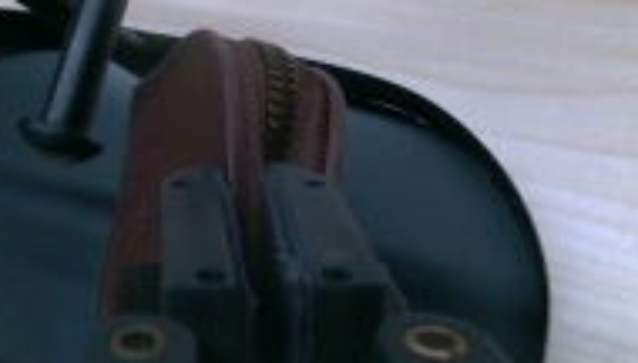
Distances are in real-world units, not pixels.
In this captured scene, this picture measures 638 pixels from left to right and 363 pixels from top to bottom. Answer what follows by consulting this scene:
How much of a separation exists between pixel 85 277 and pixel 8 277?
0.123 ft

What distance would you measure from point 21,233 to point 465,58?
0.591 ft

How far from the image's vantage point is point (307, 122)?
0.437ft

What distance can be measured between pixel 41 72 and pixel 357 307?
0.26 meters

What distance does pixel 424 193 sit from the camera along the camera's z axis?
243 mm

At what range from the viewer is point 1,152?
0.961 ft

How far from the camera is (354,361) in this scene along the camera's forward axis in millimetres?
78

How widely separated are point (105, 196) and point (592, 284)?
167 mm

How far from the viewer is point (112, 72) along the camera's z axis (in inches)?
11.36

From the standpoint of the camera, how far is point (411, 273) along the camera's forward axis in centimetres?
23.9

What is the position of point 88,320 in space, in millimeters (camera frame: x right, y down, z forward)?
(-86, 53, 265)

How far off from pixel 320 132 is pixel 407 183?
0.12m

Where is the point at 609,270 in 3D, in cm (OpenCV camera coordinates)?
(8.1, 2.6, 22.9)

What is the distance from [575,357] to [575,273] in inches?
0.95

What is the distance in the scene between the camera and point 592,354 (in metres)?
0.23

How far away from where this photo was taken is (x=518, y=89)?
0.812 ft

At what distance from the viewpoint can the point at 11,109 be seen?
0.973ft

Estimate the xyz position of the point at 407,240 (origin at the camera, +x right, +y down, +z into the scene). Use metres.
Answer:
(0.027, 0.019, 0.241)
